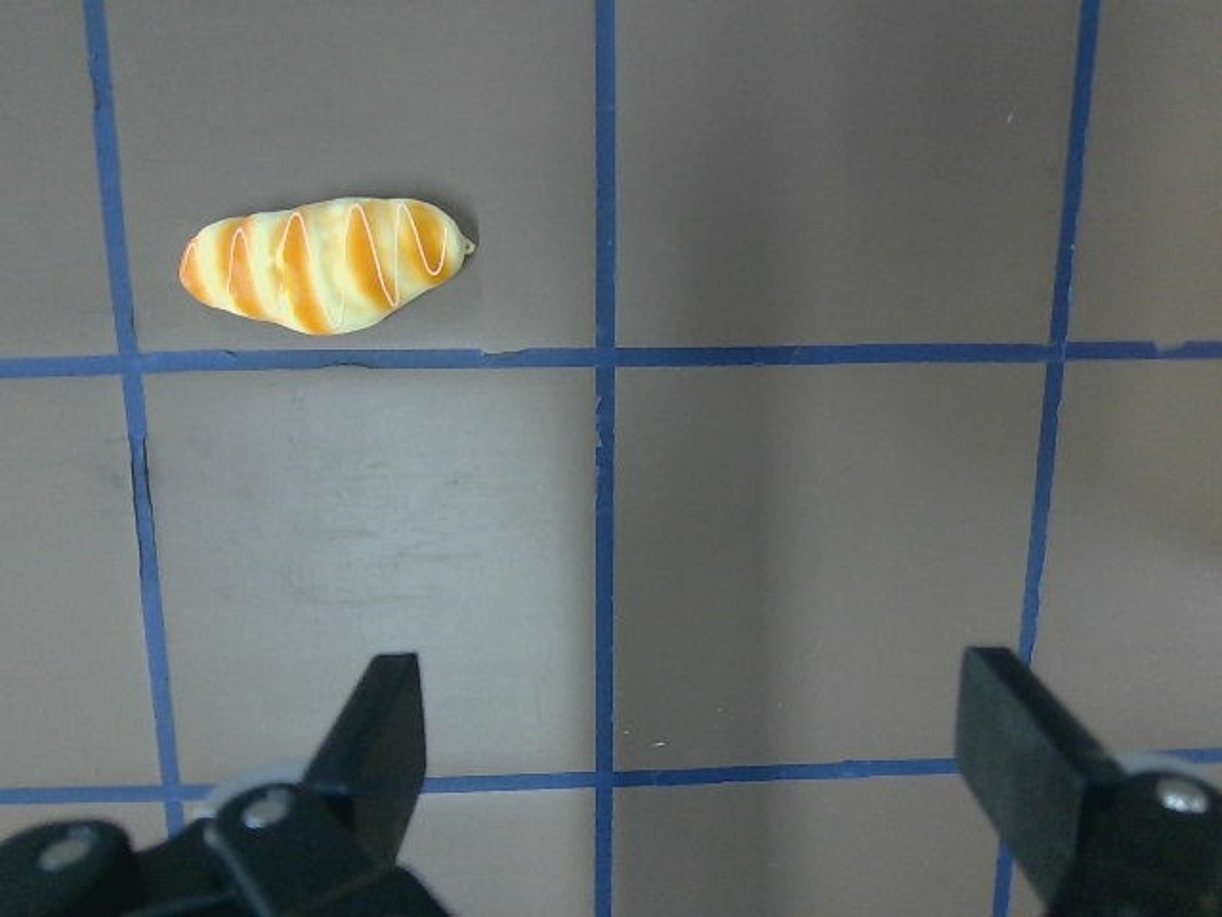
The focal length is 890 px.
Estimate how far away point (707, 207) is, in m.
0.45
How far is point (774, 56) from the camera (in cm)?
43.6
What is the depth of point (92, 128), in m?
0.43
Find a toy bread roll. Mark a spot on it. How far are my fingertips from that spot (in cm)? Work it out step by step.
Where the fingertips would meet: at (691, 672), depth ≈ 15.9 cm
Toy bread roll: at (333, 266), depth ≈ 41.0 cm
Forward = object depth − fingertip depth = 41.0 − 15.9 = 25.1 cm
Right of the fingertips ≈ -14.6 cm
Down from the fingertips ≈ -12.5 cm
Distance = √(forward² + right² + down²) = √(25.1² + (-14.6)² + (-12.5)²) = 31.6 cm
